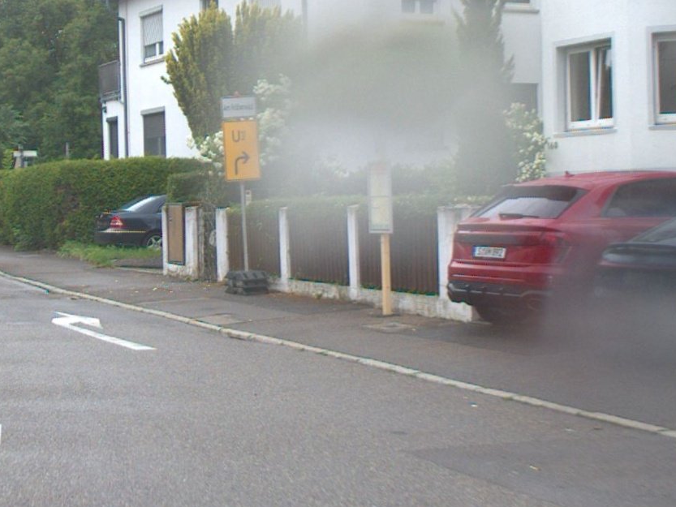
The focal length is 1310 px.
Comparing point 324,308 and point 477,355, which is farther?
point 324,308

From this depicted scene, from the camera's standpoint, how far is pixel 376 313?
54.6 feet

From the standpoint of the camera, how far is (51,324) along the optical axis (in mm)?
16086

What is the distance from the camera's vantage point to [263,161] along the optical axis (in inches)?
803

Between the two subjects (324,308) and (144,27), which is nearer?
(324,308)

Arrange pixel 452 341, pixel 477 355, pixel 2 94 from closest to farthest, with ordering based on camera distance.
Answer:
pixel 477 355 < pixel 452 341 < pixel 2 94

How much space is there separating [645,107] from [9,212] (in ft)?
60.3

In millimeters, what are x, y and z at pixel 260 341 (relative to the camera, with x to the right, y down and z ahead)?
(-873, 940, 14854)

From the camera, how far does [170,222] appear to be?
969 inches

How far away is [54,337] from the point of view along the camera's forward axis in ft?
47.9

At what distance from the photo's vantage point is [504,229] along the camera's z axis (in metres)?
13.8

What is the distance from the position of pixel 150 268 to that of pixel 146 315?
1024 centimetres

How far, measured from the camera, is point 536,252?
44.4ft

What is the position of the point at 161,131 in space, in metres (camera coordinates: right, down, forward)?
(-5.27, -3.44, 38.60)

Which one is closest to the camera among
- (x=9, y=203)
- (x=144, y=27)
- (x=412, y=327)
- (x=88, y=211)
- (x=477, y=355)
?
(x=477, y=355)

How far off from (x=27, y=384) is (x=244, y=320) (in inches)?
239

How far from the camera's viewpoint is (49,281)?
2399 centimetres

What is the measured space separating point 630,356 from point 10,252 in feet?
75.6

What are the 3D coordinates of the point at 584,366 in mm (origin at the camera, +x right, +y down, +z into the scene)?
(2197, 959, 11982)

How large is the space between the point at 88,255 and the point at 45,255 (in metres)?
1.95

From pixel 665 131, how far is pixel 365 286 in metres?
6.88

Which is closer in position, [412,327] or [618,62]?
[412,327]

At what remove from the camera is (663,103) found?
2236 cm
